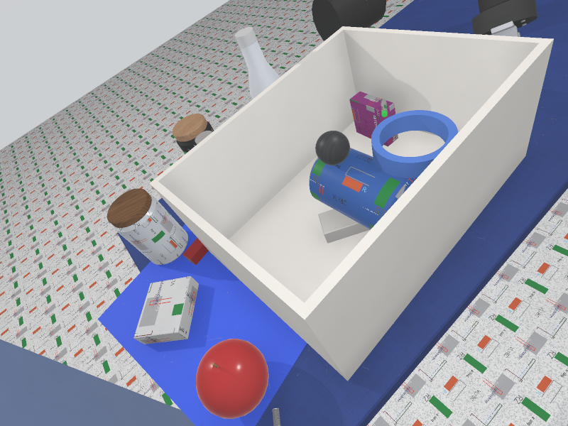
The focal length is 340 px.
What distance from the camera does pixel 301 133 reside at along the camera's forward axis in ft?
1.918

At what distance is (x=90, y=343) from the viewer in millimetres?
1641

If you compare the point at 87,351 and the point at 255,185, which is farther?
the point at 87,351

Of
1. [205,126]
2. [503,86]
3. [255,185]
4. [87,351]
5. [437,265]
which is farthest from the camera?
[87,351]

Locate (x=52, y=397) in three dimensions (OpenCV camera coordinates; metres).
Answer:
(-0.450, 0.359, 0.662)

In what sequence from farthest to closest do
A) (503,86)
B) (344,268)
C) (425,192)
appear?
(503,86) > (425,192) > (344,268)

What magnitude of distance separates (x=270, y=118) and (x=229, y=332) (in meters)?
0.322

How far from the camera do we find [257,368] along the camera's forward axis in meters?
0.365

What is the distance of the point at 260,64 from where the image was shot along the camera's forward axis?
21.49 inches

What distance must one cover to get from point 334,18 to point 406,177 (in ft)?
1.402

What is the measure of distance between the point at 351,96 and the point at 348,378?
476mm

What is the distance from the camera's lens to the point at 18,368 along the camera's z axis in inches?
25.23

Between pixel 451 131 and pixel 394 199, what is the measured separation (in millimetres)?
101

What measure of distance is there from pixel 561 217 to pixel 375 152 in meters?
1.283

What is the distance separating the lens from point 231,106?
8.850 ft

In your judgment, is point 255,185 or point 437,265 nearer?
point 437,265

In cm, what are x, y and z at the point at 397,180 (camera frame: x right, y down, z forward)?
(13.1, -3.7, 39.3)

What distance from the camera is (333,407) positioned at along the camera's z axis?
36.7 cm

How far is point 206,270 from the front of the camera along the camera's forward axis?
0.551 meters

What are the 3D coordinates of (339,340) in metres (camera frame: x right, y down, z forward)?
(0.051, 0.118, 0.316)

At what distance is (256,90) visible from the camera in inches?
22.34

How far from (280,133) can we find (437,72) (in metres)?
0.244

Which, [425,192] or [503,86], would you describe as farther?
[503,86]
